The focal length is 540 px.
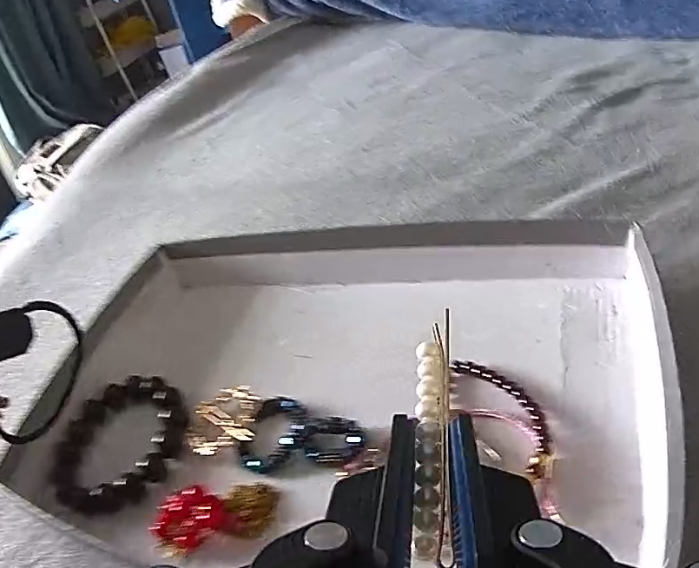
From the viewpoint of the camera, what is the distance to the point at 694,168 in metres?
0.309

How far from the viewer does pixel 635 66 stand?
1.580 ft

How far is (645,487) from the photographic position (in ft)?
0.528

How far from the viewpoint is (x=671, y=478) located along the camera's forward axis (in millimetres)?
133

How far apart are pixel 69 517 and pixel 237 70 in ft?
2.164

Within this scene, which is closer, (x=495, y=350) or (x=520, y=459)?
(x=520, y=459)

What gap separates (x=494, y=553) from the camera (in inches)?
2.83

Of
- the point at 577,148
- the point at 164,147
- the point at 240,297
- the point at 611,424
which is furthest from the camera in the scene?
the point at 164,147

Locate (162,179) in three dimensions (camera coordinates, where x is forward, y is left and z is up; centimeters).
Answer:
(53.0, 19.7, 10.9)

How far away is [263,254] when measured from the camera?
1.035ft

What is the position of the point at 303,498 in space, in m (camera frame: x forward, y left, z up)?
(0.207, 0.021, -0.087)

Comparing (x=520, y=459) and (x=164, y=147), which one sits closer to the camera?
(x=520, y=459)

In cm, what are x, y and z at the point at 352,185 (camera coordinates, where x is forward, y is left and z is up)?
(40.5, -0.2, 7.5)

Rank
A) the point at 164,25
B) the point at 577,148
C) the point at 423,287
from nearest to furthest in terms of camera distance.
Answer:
the point at 423,287
the point at 577,148
the point at 164,25

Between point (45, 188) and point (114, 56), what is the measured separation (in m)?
0.759

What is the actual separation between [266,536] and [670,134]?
0.389 m

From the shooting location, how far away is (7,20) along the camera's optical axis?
1461 millimetres

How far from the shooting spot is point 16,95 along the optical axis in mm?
1583

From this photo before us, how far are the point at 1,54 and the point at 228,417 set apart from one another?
76.00 inches

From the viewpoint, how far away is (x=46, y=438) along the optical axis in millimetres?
250

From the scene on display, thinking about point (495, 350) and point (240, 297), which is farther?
point (240, 297)

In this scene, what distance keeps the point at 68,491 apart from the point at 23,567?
0.054 metres

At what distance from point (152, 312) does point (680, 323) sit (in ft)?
1.010
